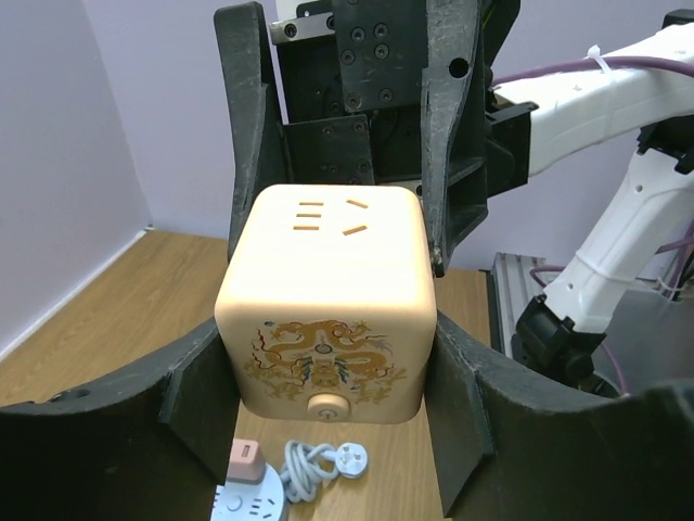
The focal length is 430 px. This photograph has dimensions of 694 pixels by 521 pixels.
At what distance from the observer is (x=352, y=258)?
0.370ft

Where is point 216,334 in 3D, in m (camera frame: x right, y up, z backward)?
(-0.036, -0.018, -0.114)

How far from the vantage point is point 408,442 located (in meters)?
0.52

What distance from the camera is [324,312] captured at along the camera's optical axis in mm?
103

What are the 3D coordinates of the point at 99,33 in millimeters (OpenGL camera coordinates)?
(-434, 404, -726)

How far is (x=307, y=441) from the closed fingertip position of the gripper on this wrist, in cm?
42.0

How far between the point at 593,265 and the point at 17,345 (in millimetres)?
796

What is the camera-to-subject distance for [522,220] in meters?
0.77

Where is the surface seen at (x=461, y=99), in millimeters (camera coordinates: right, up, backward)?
(41, 61, -155)

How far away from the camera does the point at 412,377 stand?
117 mm

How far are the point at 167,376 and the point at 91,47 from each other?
2.818 ft

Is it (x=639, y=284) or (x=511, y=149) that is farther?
(x=639, y=284)

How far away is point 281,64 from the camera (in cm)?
20.3

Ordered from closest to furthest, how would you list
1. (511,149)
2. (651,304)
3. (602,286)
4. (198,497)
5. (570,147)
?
(198,497)
(511,149)
(570,147)
(602,286)
(651,304)

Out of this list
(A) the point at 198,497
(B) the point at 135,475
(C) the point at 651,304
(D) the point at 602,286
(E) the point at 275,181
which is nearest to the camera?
(B) the point at 135,475

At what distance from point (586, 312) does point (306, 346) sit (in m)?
0.44

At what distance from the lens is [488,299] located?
0.74 meters

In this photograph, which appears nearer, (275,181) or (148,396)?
(148,396)

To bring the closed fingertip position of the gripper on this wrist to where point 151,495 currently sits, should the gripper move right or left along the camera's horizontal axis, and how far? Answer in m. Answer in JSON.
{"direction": "left", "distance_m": 0.030}

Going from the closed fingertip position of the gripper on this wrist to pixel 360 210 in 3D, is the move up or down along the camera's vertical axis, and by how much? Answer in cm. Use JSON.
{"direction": "up", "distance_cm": 3.3}

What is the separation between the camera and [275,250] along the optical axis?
116mm

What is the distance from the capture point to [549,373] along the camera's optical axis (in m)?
0.50

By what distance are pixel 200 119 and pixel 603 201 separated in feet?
2.41

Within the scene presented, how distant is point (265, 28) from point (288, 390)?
0.503 ft

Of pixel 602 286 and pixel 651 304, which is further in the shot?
pixel 651 304

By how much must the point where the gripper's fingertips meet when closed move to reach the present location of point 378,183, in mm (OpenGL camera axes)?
(20, 58, -65)
